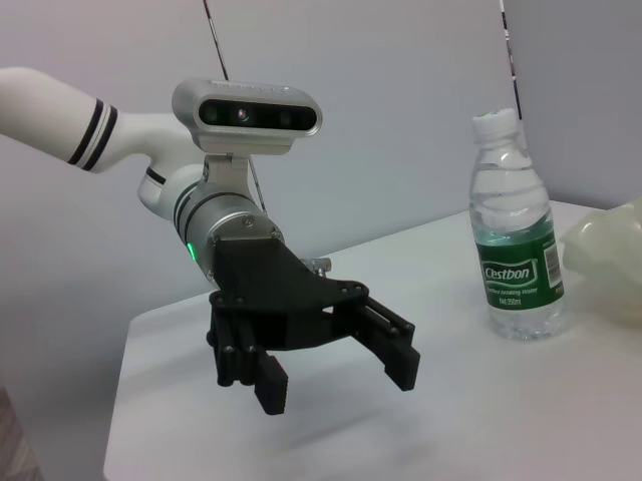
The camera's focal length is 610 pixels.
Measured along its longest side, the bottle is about 17.6 cm.
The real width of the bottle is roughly 5.7 cm.
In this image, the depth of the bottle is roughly 45.1 cm.
